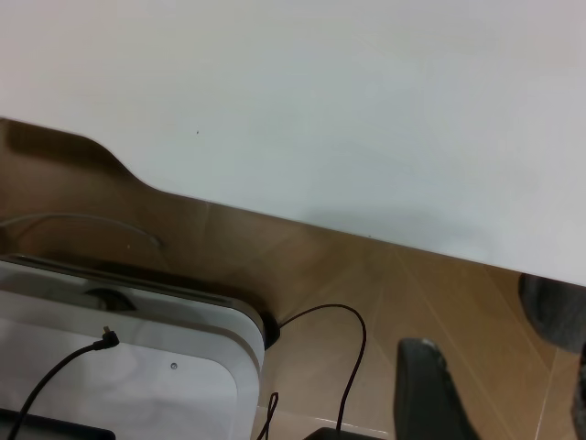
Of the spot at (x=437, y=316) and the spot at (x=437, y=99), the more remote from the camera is the spot at (x=437, y=316).
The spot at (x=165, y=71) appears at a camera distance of 39 centimeters.
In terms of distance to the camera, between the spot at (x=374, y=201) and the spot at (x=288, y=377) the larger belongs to the spot at (x=288, y=377).
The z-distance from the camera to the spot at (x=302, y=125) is 40 centimeters.
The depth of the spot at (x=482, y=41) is 39 centimeters.
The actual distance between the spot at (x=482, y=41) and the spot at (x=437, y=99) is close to 5 centimeters.
